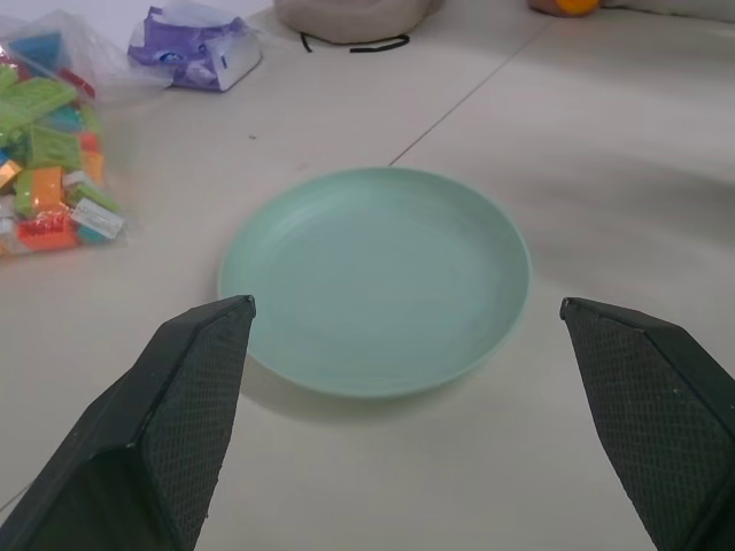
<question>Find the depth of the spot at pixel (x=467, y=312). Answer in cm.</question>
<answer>About 27.6 centimetres from the camera.</answer>
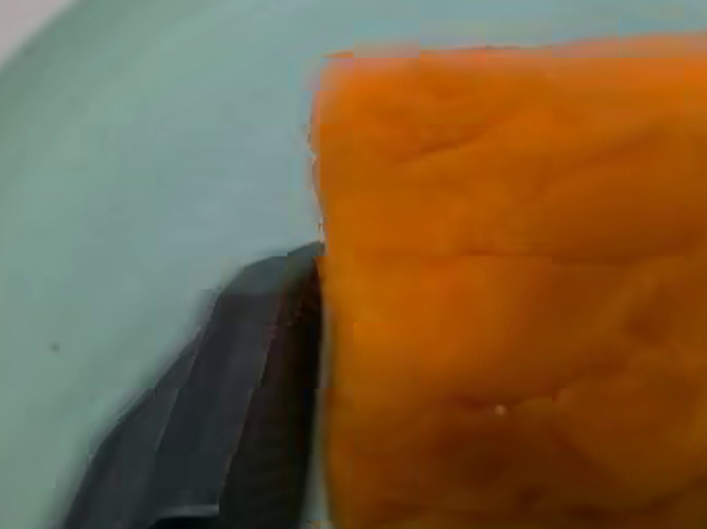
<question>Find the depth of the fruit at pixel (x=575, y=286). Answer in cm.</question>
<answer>About 7.3 centimetres from the camera.</answer>
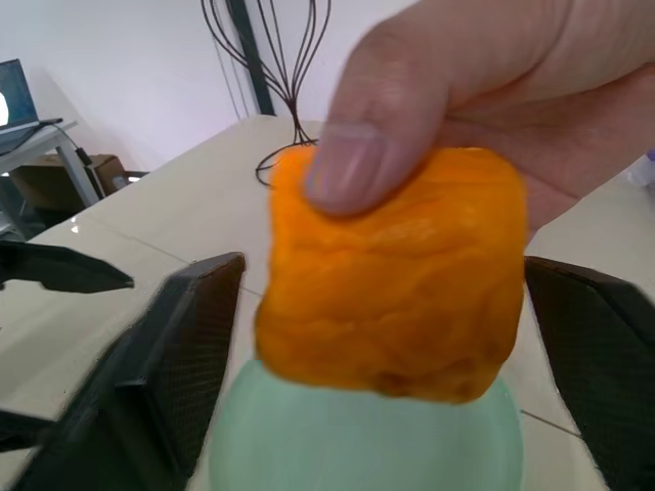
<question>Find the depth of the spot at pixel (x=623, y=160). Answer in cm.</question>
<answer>About 12.0 centimetres from the camera.</answer>
